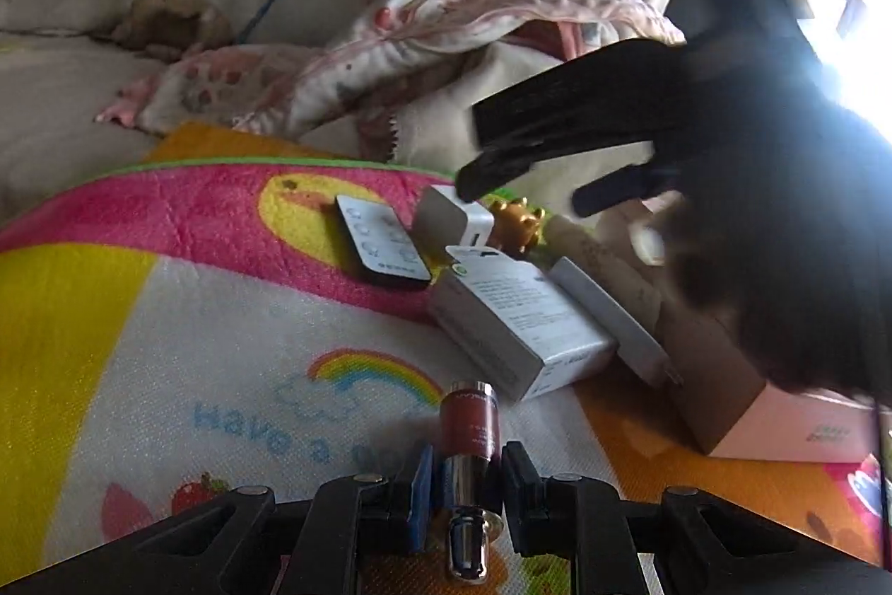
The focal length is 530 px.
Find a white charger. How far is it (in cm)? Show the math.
Pixel: (443, 218)
Edge pixels: (416, 207), (485, 242)
Size in pixels = sqrt((485 - 416)^2 + (242 - 207)^2) = 77 px
Actual size: about 4.6 cm
Distance = focal length * actual size / size in pixels = 530 * 4.6 / 77 = 31.7 cm
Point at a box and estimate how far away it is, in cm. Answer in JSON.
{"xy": [525, 334], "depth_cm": 21.7}
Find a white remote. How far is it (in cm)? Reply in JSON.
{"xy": [384, 247], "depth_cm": 27.0}
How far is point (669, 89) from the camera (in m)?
0.14
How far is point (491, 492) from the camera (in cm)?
12.5
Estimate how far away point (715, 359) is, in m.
0.25
